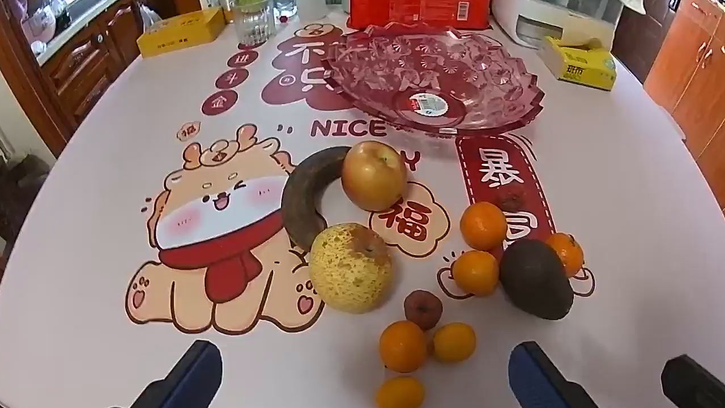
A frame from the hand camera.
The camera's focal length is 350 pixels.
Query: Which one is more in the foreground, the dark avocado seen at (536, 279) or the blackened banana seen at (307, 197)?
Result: It looks like the dark avocado is nearer.
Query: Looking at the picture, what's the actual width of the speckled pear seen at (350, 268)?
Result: I'd put it at 6.4 cm.
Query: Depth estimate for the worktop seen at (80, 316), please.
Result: Depth: 27.8 cm.
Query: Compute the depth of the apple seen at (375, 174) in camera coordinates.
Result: It's roughly 30.2 cm from the lens.
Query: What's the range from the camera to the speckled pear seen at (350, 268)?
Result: 24.8 cm, roughly.
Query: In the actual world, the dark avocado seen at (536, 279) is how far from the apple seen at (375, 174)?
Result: ~16.4 cm
